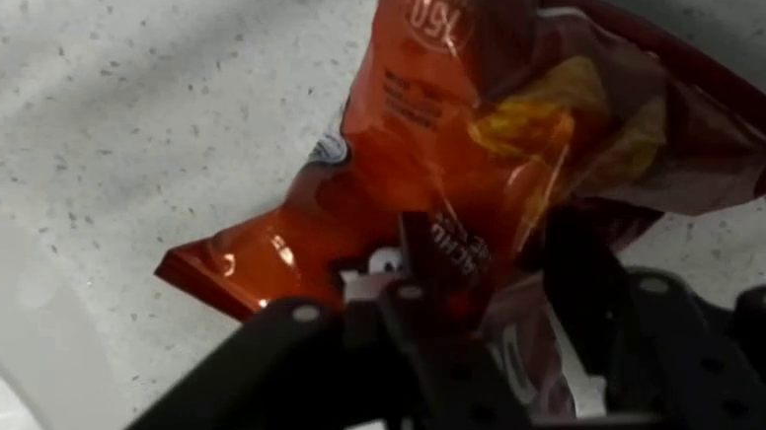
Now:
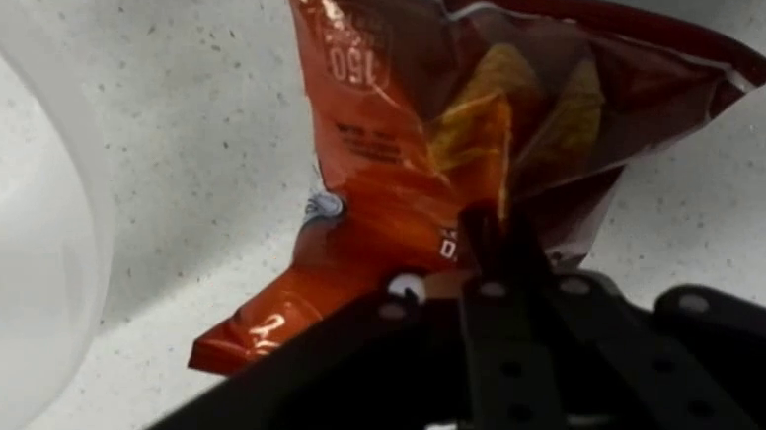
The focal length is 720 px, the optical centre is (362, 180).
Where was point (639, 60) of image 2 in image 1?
moved
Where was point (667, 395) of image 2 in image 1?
on the gripper
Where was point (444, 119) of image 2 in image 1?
moved
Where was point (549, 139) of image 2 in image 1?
moved
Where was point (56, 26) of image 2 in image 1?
[90, 254]
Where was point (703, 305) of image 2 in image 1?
on the gripper
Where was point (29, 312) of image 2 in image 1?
out of view
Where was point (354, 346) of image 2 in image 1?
on the gripper
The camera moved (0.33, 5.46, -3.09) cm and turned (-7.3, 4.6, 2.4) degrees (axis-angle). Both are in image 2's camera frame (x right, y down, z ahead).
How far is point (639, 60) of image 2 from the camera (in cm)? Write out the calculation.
In image 1: it moved, so can't triangulate
Depth ≈ 15.1 cm
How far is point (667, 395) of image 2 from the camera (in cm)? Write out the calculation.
In image 1: it moves with the camera, so can't triangulate
Depth ≈ 9.0 cm
